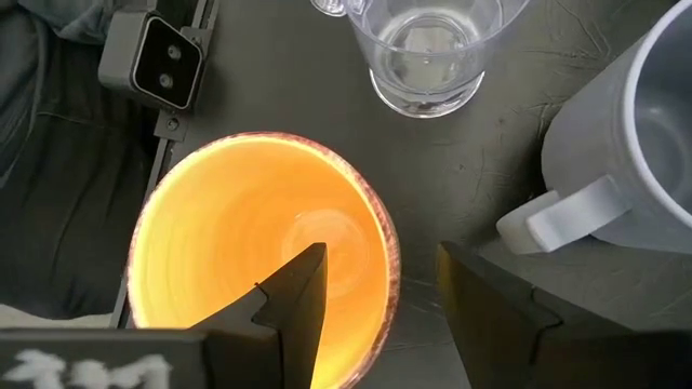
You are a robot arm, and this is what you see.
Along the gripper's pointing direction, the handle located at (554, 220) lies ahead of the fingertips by 9mm.
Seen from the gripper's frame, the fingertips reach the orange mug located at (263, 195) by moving 49mm to the left, 1mm up and 50mm forward.
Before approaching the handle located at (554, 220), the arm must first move 58mm to the right and 7mm up.
